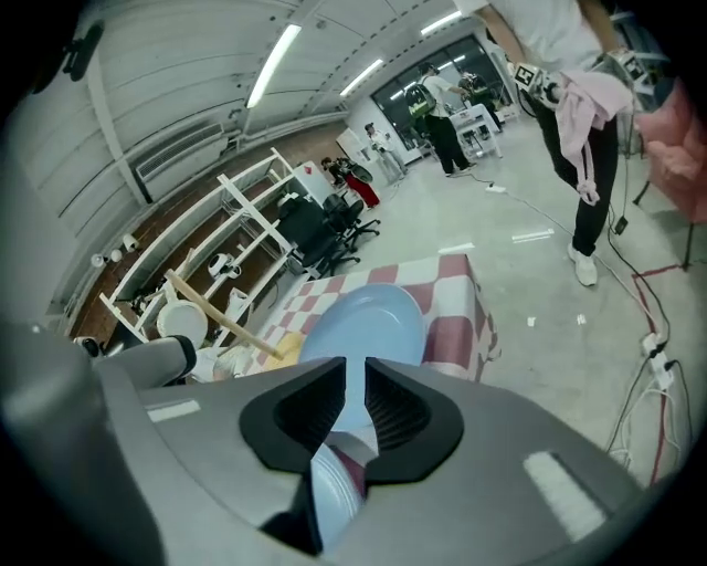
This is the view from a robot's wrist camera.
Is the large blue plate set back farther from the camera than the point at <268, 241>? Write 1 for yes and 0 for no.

0

